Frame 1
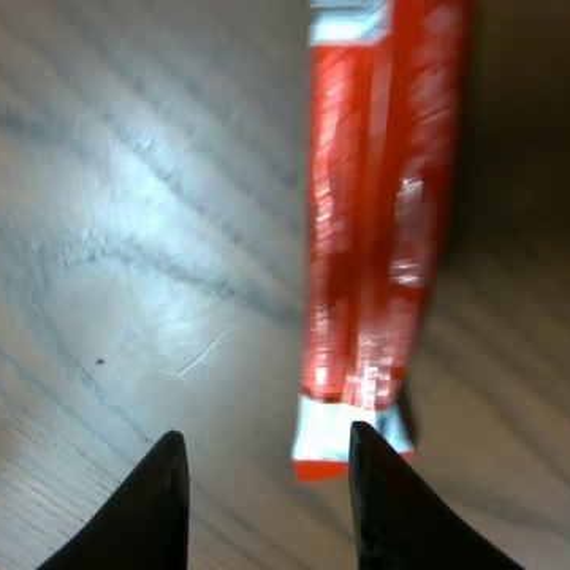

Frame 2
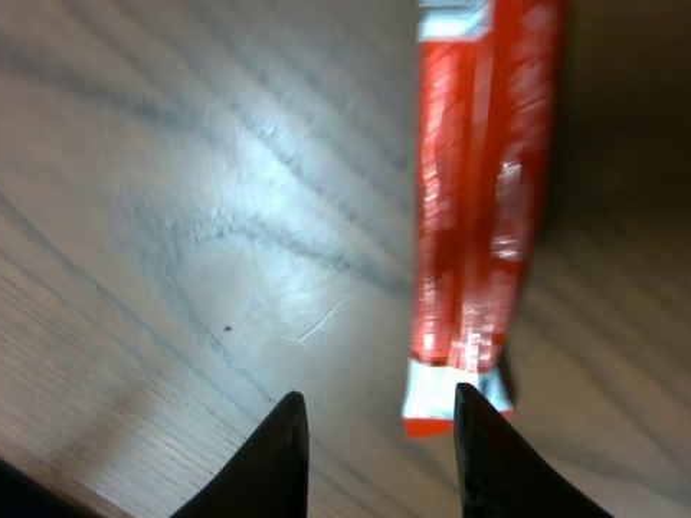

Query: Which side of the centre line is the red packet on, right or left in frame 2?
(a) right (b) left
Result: (a) right
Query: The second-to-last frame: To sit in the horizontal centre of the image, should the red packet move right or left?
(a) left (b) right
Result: (a) left
